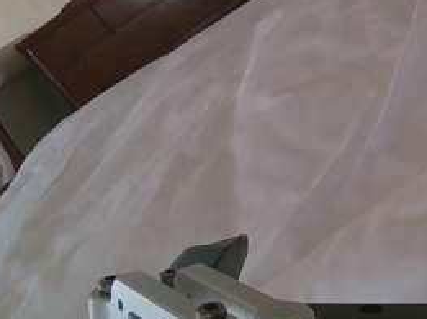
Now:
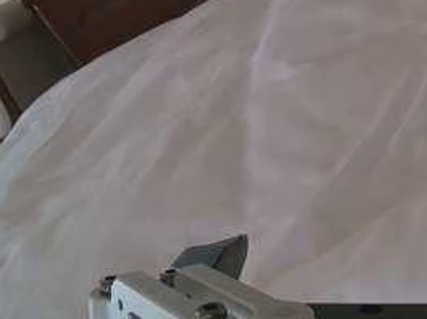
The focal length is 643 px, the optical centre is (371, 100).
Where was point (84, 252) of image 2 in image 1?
[96, 280]
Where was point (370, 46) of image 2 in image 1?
[340, 74]
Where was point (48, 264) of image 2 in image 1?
[64, 294]
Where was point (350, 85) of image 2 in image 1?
[323, 111]
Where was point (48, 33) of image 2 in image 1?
[43, 76]
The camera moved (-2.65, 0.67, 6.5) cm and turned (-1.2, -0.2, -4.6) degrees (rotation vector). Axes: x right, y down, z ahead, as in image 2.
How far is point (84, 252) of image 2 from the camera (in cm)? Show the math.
Same point in image 1: (96, 280)
Lens distortion: small
With the camera's turn undone = (96, 280) rotated by (1.2, 0.2, 4.6) degrees = (87, 243)
Parallax in y = 243 - 252 = -9 px, too small to triangulate
Depth by eye: about 53.9 cm
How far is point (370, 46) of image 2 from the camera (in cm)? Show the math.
Same point in image 1: (340, 74)
Lens distortion: small
With the camera's turn undone = (340, 74) rotated by (1.2, 0.2, 4.6) degrees = (345, 58)
Parallax in x = 345 - 370 = -25 px
Pixels from centre = 345 - 371 = -26 px
Depth = (focal length * move right - pixels from centre * move ahead) / parallax = (643 * (-2.65) - (-26) * 6.5) / (-25) = (-1703.95 - (-169)) / (-25) = -1534.95 / (-25) = 61.4 cm
